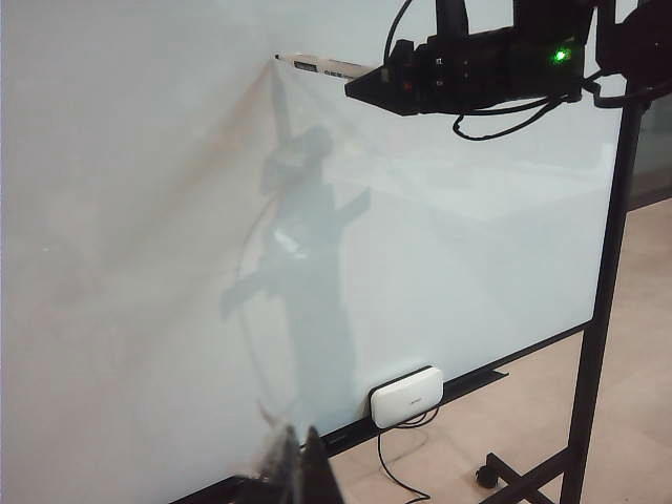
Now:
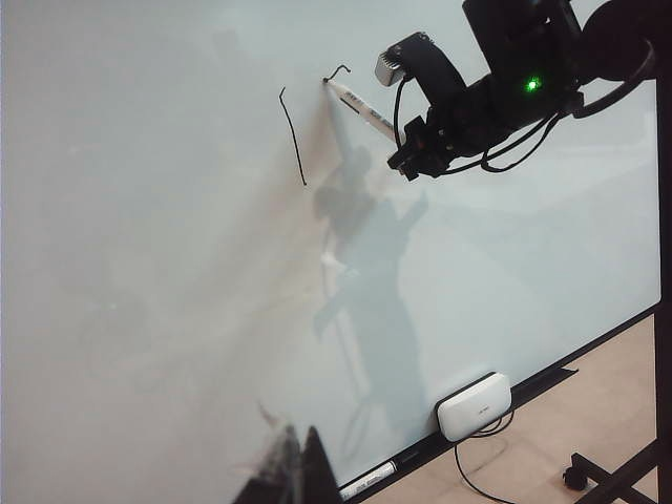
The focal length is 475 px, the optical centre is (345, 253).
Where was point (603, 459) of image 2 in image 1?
[515, 461]
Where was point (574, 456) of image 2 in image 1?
[489, 456]
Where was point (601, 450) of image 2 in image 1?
[514, 453]
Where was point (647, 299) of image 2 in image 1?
[579, 316]
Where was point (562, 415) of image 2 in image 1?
[483, 416]
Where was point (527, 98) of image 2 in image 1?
moved
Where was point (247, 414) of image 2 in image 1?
[178, 379]
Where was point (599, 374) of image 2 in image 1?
[521, 381]
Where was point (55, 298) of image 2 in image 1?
out of view
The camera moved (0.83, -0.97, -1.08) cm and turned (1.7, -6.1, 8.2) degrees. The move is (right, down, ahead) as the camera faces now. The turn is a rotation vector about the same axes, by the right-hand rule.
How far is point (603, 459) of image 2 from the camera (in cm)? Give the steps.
Match in image 1: (515, 461)
Lens distortion: small
Without the rotation = (515, 461) rotated by (-1.7, 6.1, -8.2) degrees = (609, 457)
Parallax in x = 609 - 603 = 6 px, too small to triangulate
Depth ~ 142.7 cm
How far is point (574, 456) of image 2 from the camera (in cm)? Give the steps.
Match in image 1: (489, 456)
Lens distortion: small
Without the rotation = (489, 456) rotated by (-1.7, 6.1, -8.2) degrees = (579, 454)
Parallax in x = 579 - 574 = 5 px, too small to triangulate
Depth ~ 134.2 cm
